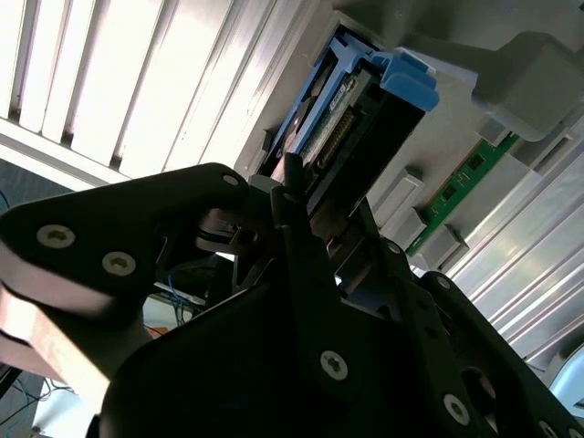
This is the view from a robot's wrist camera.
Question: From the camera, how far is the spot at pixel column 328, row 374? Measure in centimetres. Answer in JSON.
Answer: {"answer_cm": 6.2}

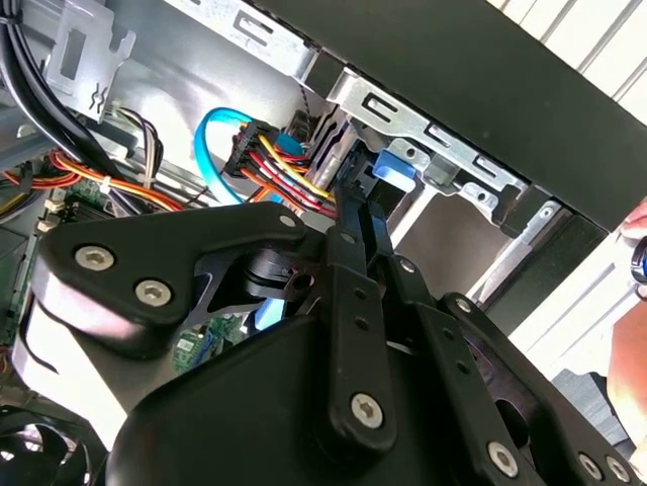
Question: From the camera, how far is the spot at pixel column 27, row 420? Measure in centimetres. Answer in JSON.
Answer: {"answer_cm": 33.3}

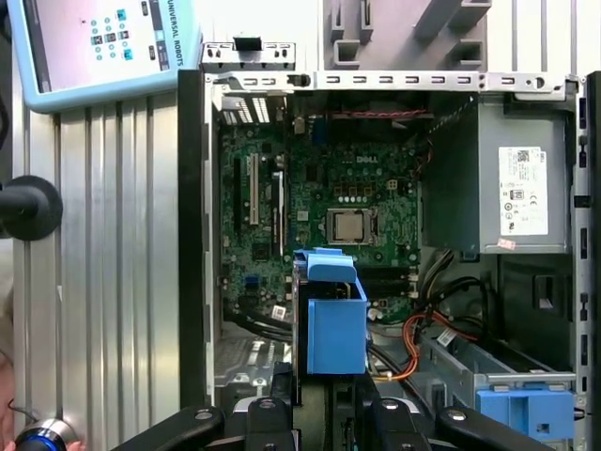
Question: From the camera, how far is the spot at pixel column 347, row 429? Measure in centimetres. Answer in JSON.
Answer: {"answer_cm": 12.9}

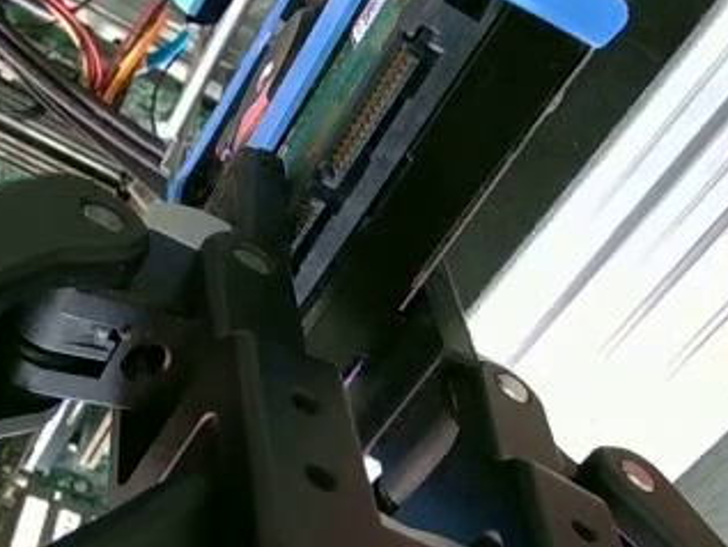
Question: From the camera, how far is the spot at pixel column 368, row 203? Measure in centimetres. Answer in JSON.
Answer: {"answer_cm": 14.1}

